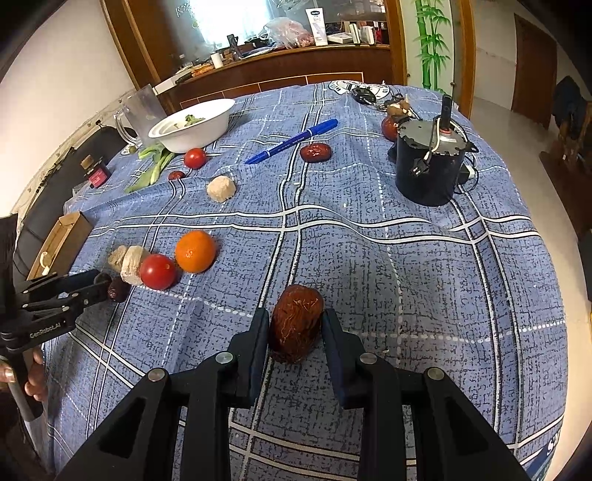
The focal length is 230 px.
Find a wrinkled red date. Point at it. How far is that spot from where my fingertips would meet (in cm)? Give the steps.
Where the fingertips would meet: pixel (294, 317), depth ≈ 12.9 cm
Wrinkled red date: pixel (296, 324), depth ≈ 10.4 cm
Forward = object depth − fingertip depth = 10.4 − 12.9 = -2.5 cm
Right of the fingertips ≈ 0.1 cm
Down from the fingertips ≈ -0.4 cm
Straight-line distance = √(forward² + right² + down²) = √((-2.5)² + 0.1² + (-0.4)²) = 2.5 cm
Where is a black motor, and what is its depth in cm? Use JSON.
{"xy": [429, 162], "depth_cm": 12.5}
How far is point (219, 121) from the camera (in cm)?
28.2
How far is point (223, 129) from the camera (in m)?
0.306
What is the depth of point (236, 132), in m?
0.311
